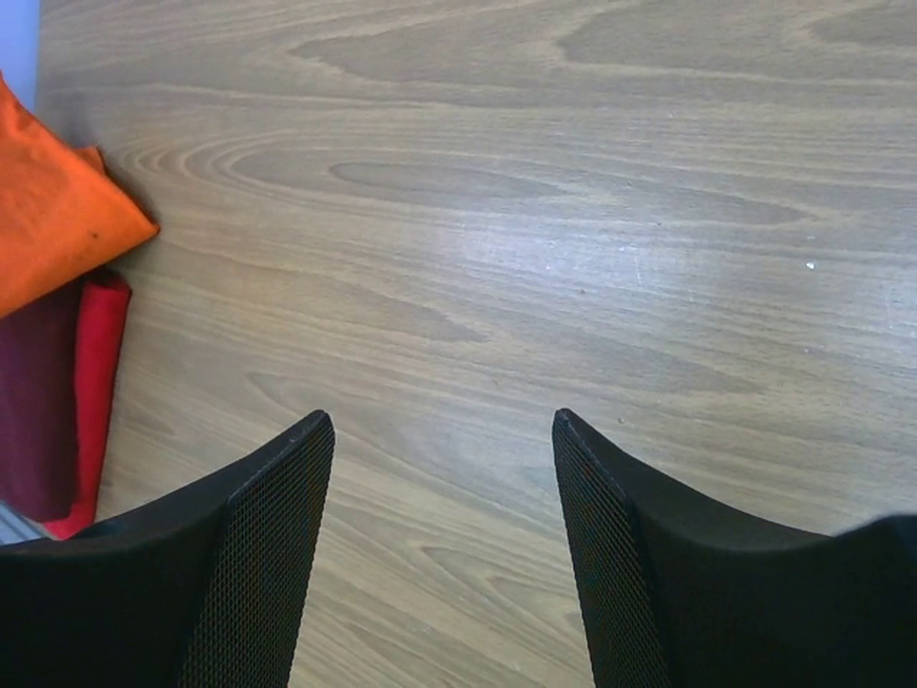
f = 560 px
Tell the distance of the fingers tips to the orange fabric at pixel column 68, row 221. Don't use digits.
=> Sixteen inches
